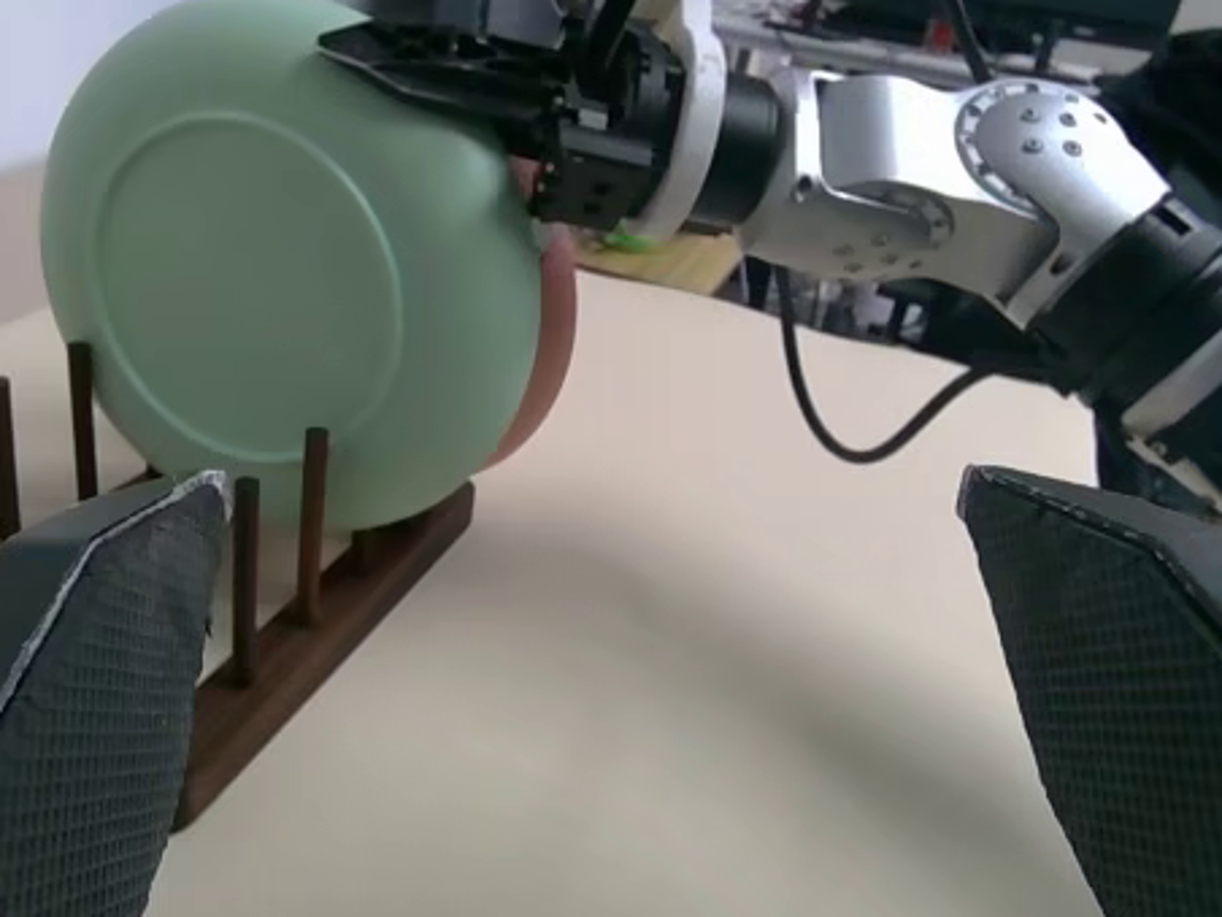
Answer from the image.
The breadth of the green plate at pixel [285, 252] is about eighteen centimetres.
